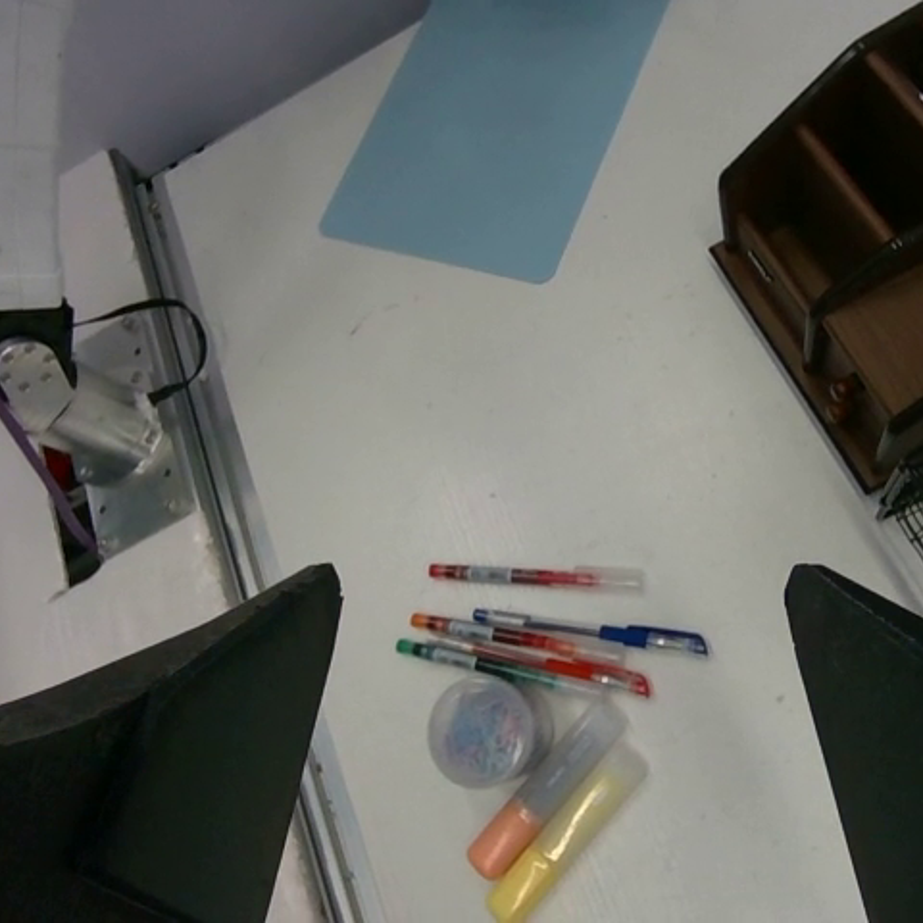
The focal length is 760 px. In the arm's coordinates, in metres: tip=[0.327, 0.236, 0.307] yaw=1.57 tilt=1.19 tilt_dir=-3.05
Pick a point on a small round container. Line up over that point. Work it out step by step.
Small round container: pixel (491, 725)
Where the gripper would land: (692, 681)
Offset right in the image ≈ -0.109 m
Offset up in the image ≈ -0.024 m
Image right, in the arm's axes = (cos(yaw), sin(yaw)) = (cos(1.57), sin(1.57)) = (0.001, 1.000)
Image up, in the arm's axes = (-sin(yaw), cos(yaw)) = (-1.000, 0.001)
Move = offset right · image right + offset up · image up = -0.109 · (0.001, 1.000) + (-0.024) · (-1.000, 0.001) = (0.024, -0.109) m
Goal = tip + move = (0.327, 0.236) + (0.024, -0.109) = (0.351, 0.127) m
Distance to move = √(0.024² + (-0.109)²) = 0.112 m
Lined up to begin with (within 0.02 m)? 0.112 ≥ 0.02, so no
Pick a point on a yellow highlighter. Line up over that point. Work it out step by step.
Yellow highlighter: pixel (581, 818)
Where the gripper would land: (692, 681)
Offset right in the image ≈ -0.066 m
Offset up in the image ≈ -0.074 m
Image right, in the arm's axes = (cos(yaw), sin(yaw)) = (cos(1.57), sin(1.57)) = (0.001, 1.000)
Image up, in the arm's axes = (-sin(yaw), cos(yaw)) = (-1.000, 0.001)
Move = offset right · image right + offset up · image up = -0.066 · (0.001, 1.000) + (-0.074) · (-1.000, 0.001) = (0.074, -0.066) m
Goal = tip + move = (0.327, 0.236) + (0.074, -0.066) = (0.401, 0.170) m
Distance to move = √(0.074² + (-0.066)²) = 0.099 m
Lined up to begin with (within 0.02 m)? 0.099 ≥ 0.02, so no
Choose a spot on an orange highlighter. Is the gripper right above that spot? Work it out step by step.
Orange highlighter: pixel (597, 729)
Where the gripper would land: (692, 681)
Offset right in the image ≈ -0.058 m
Offset up in the image ≈ -0.026 m
Image right, in the arm's axes = (cos(yaw), sin(yaw)) = (cos(1.57), sin(1.57)) = (0.001, 1.000)
Image up, in the arm's axes = (-sin(yaw), cos(yaw)) = (-1.000, 0.001)
Move = offset right · image right + offset up · image up = -0.058 · (0.001, 1.000) + (-0.026) · (-1.000, 0.001) = (0.026, -0.058) m
Goal = tip + move = (0.327, 0.236) + (0.026, -0.058) = (0.353, 0.178) m
Distance to move = √(0.026² + (-0.058)²) = 0.064 m
Lined up (within 0.02 m)? 0.064 ≥ 0.02, so no
